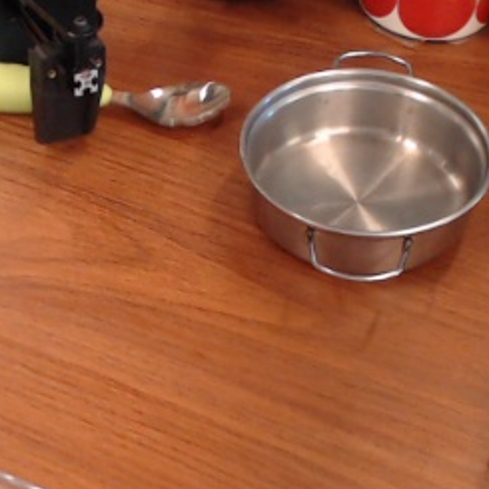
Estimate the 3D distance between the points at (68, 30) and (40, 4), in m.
0.015
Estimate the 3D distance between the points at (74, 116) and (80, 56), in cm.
4.1
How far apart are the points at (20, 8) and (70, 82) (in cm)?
5.5
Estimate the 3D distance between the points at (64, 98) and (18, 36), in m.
0.059
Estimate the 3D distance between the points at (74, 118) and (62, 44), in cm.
4.2
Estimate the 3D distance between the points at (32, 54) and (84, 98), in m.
0.032
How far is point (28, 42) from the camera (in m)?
0.551
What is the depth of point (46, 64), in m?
0.480
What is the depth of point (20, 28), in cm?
54.5
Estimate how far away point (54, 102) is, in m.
0.493
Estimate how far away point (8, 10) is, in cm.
53.7
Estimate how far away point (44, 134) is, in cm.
50.7
